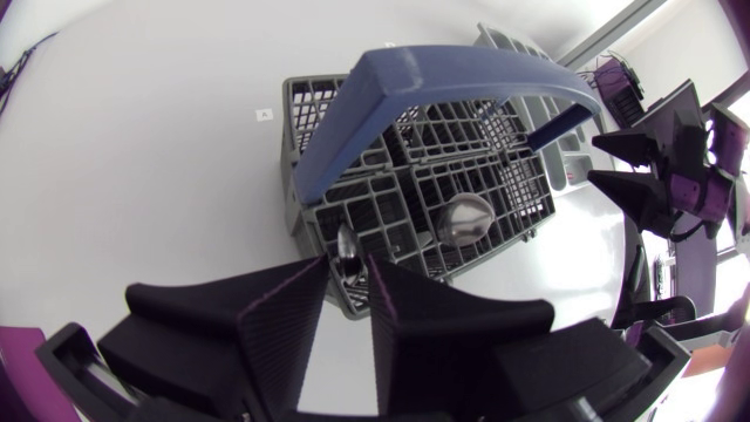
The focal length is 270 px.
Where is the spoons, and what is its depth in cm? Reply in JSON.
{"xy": [470, 217], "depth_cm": 14.1}
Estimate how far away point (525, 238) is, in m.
0.18
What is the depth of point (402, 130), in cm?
17.2
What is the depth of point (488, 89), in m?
0.07
